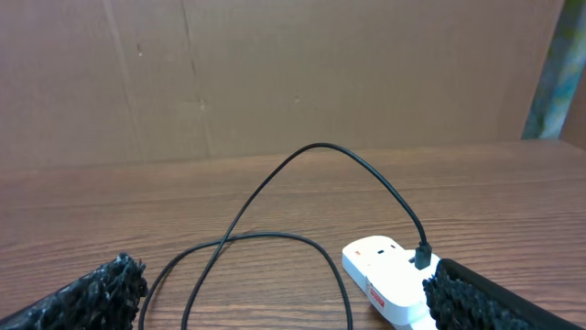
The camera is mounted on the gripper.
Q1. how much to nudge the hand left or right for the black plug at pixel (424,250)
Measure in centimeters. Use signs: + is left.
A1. -11.2

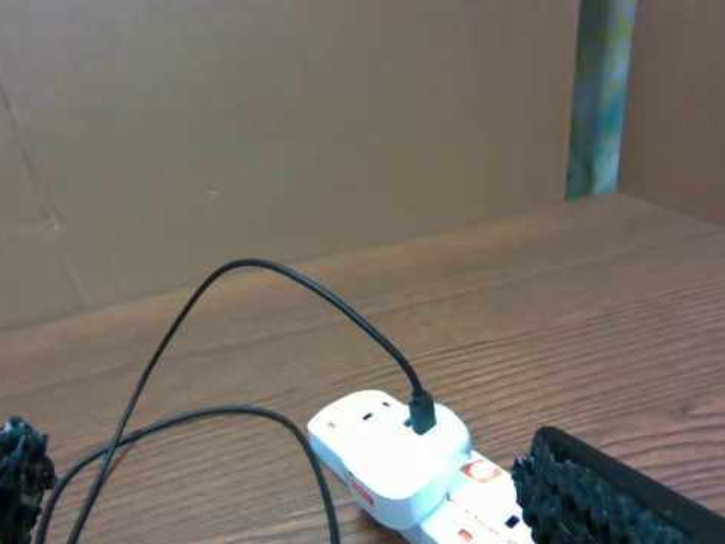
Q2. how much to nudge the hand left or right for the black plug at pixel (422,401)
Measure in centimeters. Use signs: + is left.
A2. -6.9

